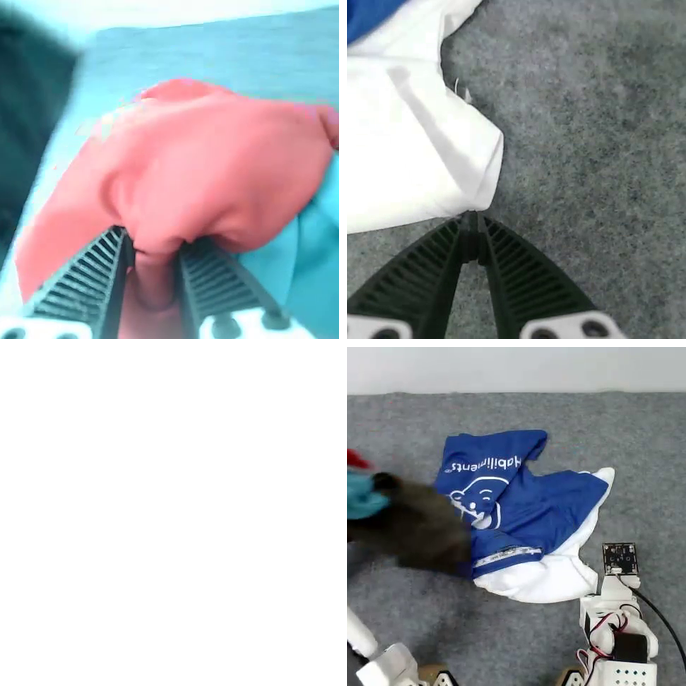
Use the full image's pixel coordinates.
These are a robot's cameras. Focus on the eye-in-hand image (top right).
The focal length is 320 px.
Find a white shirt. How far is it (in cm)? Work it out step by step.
Pixel: (371, 161)
Edges: (361, 37), (390, 227)
Size in pixels = sqrt((390 - 361)**2 + (227 - 37)**2) = 192 px
Real size ~ 8.2 cm
Depth = focal length * real size / size in pixels = 320 * 8.2 / 192 = 13.7 cm
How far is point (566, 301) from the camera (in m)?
0.084
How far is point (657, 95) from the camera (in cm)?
14.4
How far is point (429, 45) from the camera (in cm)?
13.9
